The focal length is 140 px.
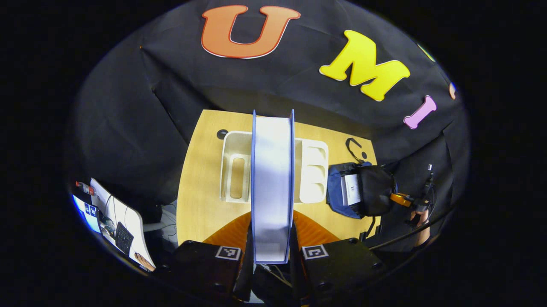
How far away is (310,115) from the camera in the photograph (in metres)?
0.63

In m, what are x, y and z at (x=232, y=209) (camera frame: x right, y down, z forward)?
(-0.140, 0.219, 0.425)

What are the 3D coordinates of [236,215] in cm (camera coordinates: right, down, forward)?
(-12.4, 24.3, 42.1)

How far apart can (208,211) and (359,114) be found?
818 mm

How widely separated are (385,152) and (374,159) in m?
0.12

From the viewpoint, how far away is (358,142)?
0.77 meters

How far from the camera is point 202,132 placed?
509mm

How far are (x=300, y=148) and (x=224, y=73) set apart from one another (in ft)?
1.33

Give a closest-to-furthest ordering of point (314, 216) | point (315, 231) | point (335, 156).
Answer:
point (315, 231), point (314, 216), point (335, 156)

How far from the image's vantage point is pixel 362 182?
1.766 feet

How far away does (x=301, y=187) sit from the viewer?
38.9cm

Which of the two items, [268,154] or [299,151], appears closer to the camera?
[268,154]

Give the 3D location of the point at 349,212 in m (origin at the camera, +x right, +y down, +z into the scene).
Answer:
(0.355, 0.301, 0.503)

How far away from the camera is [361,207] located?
513mm

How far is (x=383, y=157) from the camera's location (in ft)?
2.46

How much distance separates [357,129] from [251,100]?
636 millimetres

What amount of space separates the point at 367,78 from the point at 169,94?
32.70 inches

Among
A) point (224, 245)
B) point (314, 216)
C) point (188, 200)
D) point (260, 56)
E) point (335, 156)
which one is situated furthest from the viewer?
point (335, 156)

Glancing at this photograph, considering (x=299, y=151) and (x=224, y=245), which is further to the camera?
(x=299, y=151)

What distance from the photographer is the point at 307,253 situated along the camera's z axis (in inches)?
2.22

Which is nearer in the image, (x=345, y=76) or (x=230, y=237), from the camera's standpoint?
(x=230, y=237)

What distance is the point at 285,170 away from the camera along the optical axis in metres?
0.11

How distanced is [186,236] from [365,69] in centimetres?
93.7
